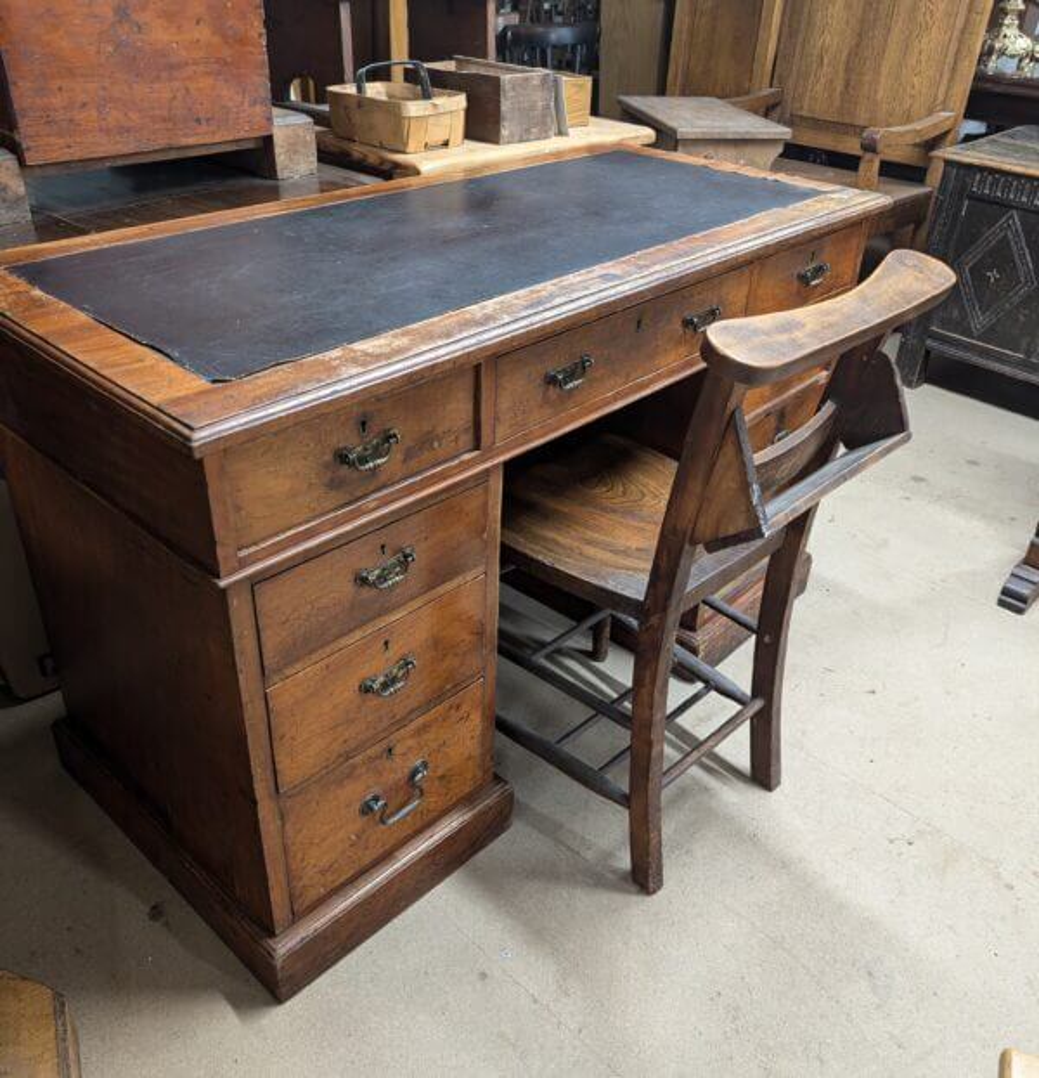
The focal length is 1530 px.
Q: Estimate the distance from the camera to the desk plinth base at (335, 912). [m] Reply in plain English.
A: Looks like 2.15 metres.
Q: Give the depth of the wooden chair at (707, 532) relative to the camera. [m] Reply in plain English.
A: The wooden chair at (707, 532) sits about 1.96 metres away.
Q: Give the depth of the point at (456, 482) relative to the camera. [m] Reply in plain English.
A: Looks like 1.96 metres.
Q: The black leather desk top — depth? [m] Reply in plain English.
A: It's about 2.07 metres away.
